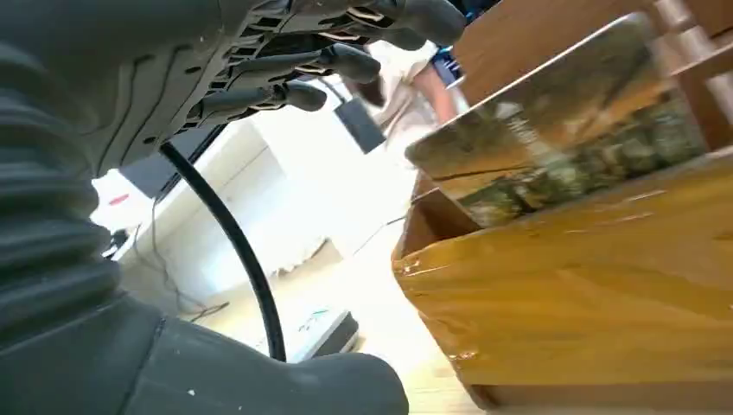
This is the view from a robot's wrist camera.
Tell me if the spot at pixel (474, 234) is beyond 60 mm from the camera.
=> yes
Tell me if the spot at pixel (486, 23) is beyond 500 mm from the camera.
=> no
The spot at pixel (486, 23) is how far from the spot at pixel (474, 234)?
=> about 14.5 cm
